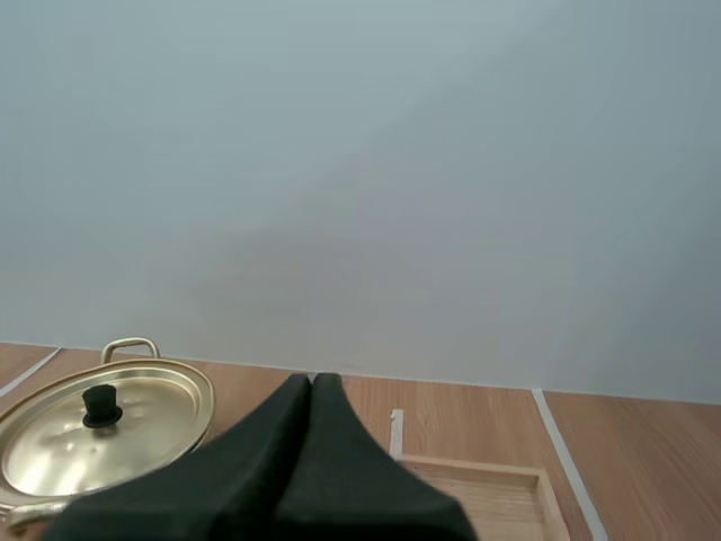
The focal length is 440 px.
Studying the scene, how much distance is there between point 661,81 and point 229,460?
1.570ft

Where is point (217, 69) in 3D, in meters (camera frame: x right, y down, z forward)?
(-0.142, -0.201, 0.424)

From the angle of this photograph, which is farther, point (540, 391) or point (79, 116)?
point (540, 391)

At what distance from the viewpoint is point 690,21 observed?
0.37 m

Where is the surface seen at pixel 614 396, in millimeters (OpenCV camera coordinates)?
(298, 144, 514)

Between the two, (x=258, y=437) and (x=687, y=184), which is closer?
(x=258, y=437)

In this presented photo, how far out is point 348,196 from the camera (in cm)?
45.9

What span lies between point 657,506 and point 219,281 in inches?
19.09

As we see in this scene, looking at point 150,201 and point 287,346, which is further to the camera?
point 287,346

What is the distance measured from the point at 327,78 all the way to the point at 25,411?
1.286 ft

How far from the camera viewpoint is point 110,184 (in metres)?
0.48

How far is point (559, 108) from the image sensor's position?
15.98 inches

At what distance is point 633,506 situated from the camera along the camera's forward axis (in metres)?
0.37

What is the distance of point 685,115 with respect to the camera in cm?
39.7

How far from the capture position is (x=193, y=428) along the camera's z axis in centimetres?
33.9

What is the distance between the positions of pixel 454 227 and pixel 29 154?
1.554ft

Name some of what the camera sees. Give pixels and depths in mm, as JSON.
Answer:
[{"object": "lidded pot", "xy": [101, 422], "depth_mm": 335}, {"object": "shallow wooden tray", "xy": [480, 485], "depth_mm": 376}]

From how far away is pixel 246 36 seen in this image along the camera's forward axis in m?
0.41
